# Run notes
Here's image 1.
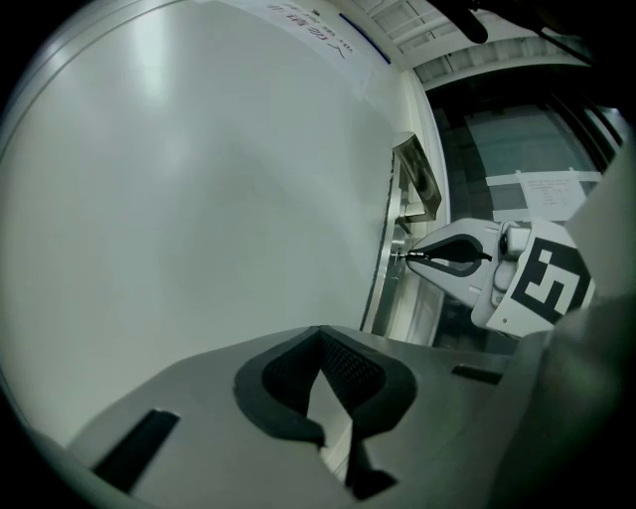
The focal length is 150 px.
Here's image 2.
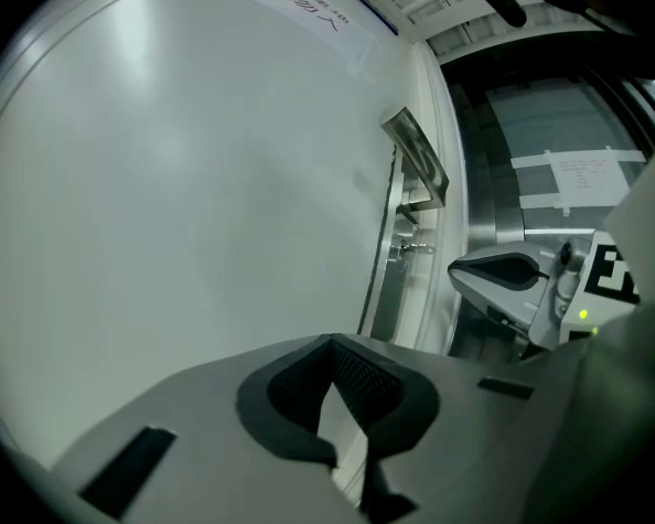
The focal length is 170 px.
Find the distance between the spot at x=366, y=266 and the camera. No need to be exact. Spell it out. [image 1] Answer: seventeen centimetres
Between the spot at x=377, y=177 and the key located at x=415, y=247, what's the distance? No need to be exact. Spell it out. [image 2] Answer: eleven centimetres
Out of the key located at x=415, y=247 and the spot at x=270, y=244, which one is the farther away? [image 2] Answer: the key located at x=415, y=247
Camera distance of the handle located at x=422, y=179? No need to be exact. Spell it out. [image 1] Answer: thirteen centimetres
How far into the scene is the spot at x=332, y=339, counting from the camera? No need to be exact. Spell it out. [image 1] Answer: nine centimetres
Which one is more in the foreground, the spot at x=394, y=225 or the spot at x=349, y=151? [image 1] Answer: the spot at x=349, y=151
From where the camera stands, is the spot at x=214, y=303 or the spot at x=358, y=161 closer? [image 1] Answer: the spot at x=214, y=303
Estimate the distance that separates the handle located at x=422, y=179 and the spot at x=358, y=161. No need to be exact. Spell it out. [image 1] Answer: eight centimetres
